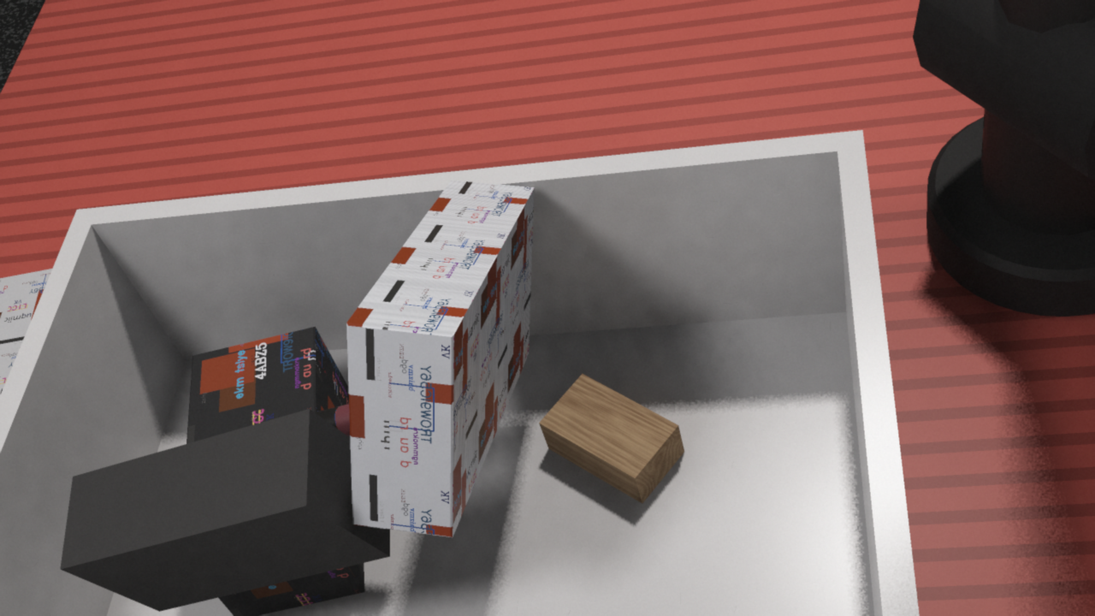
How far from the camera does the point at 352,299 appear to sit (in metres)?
0.70

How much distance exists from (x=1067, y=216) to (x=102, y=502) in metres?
0.46

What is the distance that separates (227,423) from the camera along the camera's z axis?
62.8 centimetres

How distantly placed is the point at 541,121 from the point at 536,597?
33.5 centimetres

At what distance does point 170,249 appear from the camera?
0.68 metres

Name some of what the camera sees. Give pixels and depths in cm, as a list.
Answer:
- block [612, 437]: 63.3 cm

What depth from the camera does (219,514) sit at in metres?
0.50

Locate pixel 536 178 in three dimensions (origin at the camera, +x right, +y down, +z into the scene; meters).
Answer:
(-0.005, -0.062, 0.623)

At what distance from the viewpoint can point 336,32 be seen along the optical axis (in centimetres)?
93.8

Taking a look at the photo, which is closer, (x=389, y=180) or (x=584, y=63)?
(x=389, y=180)

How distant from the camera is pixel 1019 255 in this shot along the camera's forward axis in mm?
641

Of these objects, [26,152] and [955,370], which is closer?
[955,370]

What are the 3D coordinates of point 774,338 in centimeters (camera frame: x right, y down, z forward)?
(11.8, 1.6, 68.0)

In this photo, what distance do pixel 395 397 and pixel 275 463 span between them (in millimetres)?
57

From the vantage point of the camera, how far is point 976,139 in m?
0.70

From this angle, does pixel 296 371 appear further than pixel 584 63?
No

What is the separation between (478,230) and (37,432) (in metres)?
0.23

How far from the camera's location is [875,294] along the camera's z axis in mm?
537
